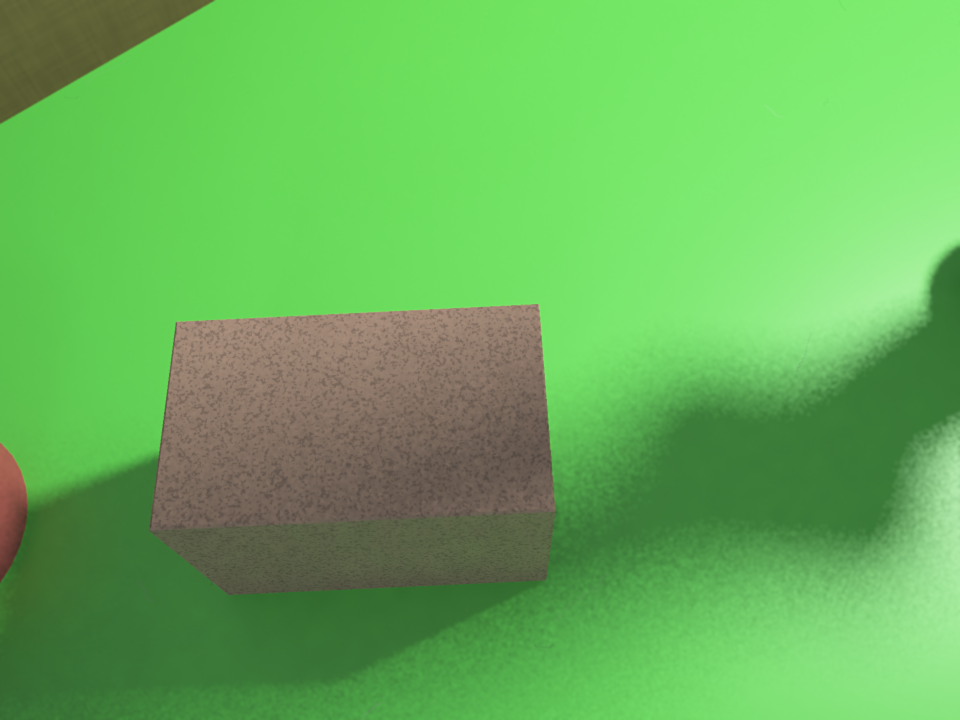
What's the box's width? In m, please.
About 0.117 m.

